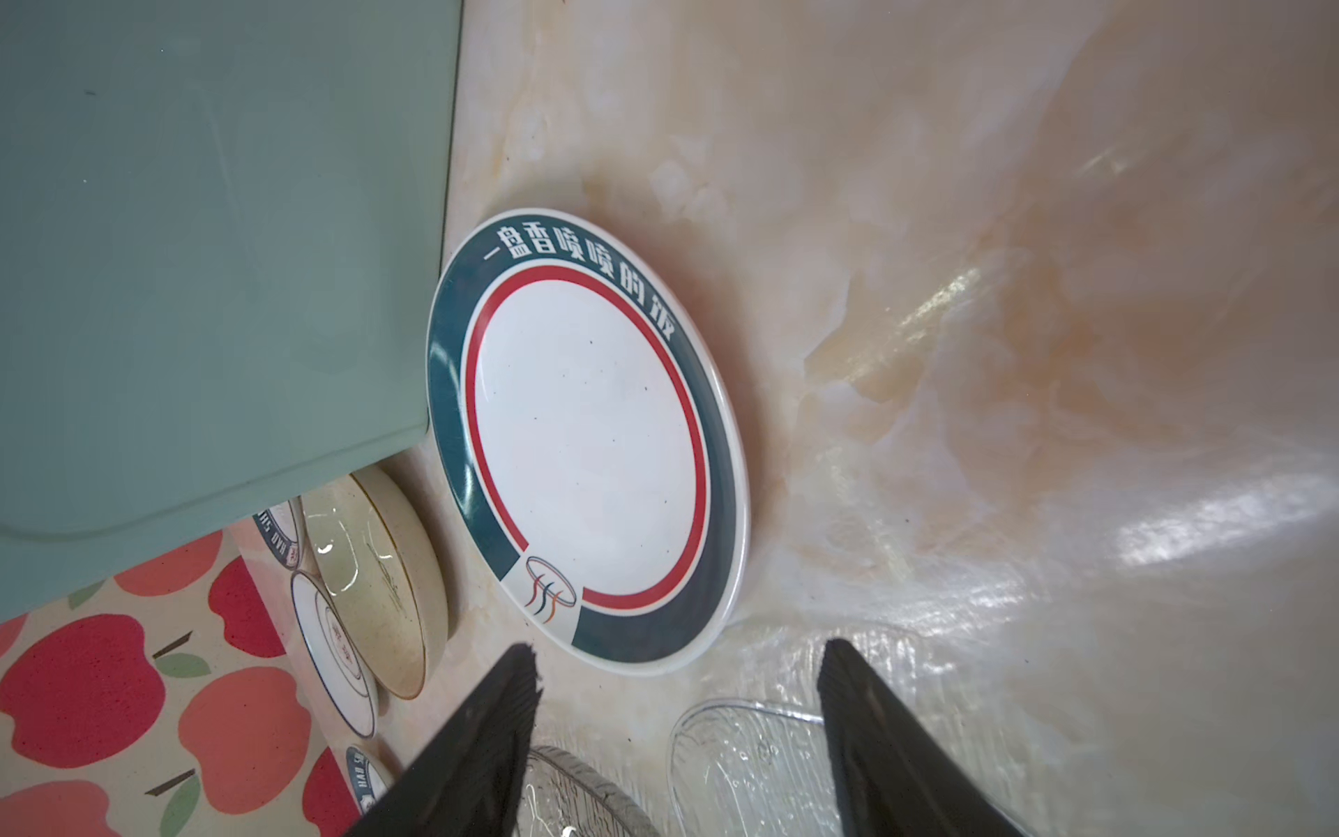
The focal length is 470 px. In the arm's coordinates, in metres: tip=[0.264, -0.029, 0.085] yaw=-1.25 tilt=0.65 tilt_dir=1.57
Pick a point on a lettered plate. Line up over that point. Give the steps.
Lettered plate: at (583, 420)
Spot straight below the gripper: (804, 511)
Error right in the image ≈ -0.097 m
Error up in the image ≈ 0.012 m
Image right, in the arm's axes = (cos(yaw), sin(yaw)) = (cos(-1.25), sin(-1.25)) = (0.315, -0.949)
Image up, in the arm's axes = (-sin(yaw), cos(yaw)) = (0.949, 0.315)
Move = error right × image right + error up × image up = -0.097 × (0.315, -0.949) + 0.012 × (0.949, 0.315) = (-0.019, 0.096) m
Target = tip + move = (0.264, -0.029) + (-0.019, 0.096) = (0.245, 0.067) m
Distance to move = √((-0.019)² + 0.096²) = 0.098 m
Lined up already (within 0.02 m)? 0.098 ≥ 0.02, so no
